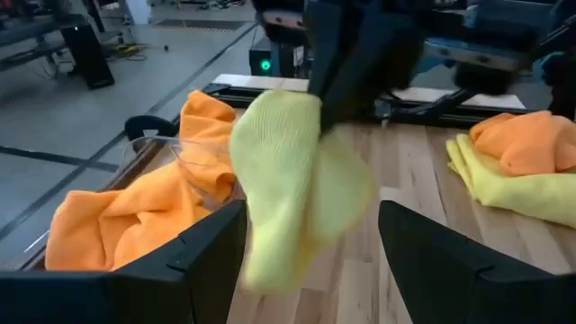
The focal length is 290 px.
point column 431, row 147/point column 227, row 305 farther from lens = point column 431, row 147
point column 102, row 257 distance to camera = 12 in
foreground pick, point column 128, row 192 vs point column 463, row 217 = point column 128, row 192
